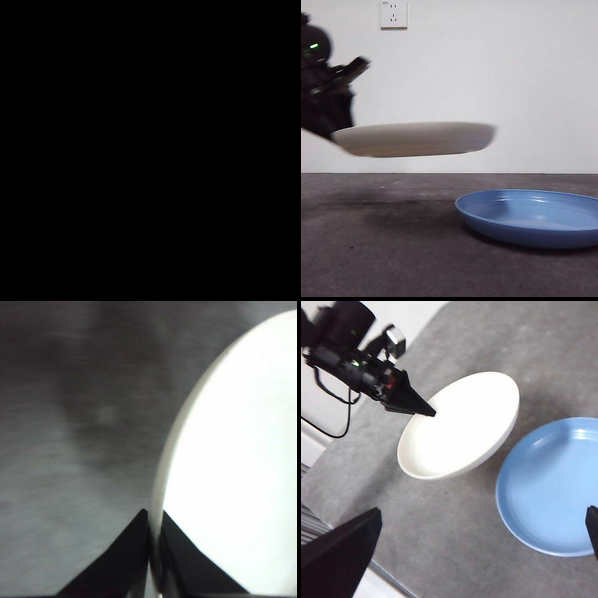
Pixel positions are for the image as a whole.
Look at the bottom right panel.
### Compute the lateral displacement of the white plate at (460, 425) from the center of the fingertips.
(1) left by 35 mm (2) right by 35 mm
1

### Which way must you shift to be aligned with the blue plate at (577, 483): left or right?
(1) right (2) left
1

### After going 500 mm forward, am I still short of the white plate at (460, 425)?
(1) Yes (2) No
2

